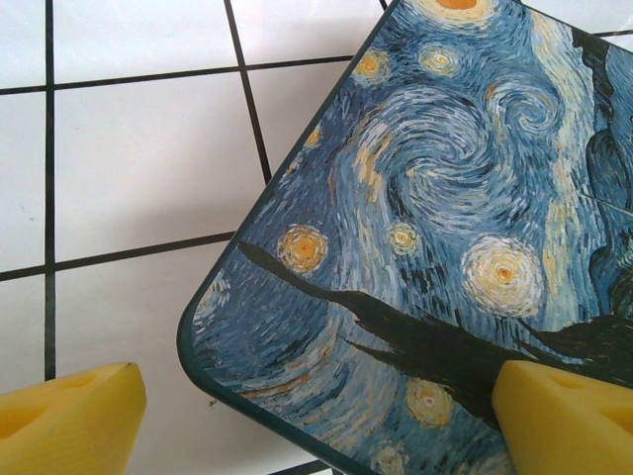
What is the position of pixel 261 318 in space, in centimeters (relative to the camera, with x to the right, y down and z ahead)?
(-1.2, 1.8, 9.2)

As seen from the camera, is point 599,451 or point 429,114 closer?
point 599,451

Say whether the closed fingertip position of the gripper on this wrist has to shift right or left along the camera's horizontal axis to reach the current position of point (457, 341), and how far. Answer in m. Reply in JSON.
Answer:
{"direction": "right", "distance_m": 0.033}

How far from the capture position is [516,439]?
0.085 m

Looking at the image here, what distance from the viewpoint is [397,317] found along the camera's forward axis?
0.314 feet

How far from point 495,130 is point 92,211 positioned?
168mm

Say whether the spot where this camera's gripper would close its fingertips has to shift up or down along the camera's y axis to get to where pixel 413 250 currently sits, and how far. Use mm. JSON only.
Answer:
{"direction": "up", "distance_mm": 31}

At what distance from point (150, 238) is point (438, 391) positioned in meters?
0.137

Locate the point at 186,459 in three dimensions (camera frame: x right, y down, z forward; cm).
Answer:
(-4.8, 8.2, 14.4)

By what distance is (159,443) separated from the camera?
145 millimetres

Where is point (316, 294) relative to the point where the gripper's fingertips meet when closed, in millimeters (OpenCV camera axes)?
(-1, -21, 2)

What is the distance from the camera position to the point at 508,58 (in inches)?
5.28

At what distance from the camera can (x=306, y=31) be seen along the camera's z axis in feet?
0.771

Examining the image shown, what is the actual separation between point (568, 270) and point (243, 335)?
88 mm

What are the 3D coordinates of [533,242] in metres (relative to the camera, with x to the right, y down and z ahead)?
(0.061, 0.001, 0.108)

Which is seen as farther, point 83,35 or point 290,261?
point 83,35

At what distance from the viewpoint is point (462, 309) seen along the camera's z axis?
9.8 centimetres

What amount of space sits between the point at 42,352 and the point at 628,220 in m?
0.209

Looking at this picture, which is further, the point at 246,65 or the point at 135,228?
the point at 246,65

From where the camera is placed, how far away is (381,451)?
8.4 centimetres

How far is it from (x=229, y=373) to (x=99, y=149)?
0.153 m

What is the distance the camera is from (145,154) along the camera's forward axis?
19.1 cm

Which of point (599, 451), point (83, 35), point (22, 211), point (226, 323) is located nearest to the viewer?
point (599, 451)

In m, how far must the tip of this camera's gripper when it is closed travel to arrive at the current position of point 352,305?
0.020

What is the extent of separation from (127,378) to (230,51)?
0.193 m

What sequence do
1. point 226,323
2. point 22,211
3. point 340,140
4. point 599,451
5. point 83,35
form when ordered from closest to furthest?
point 599,451
point 226,323
point 340,140
point 22,211
point 83,35

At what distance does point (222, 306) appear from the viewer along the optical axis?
0.301 feet
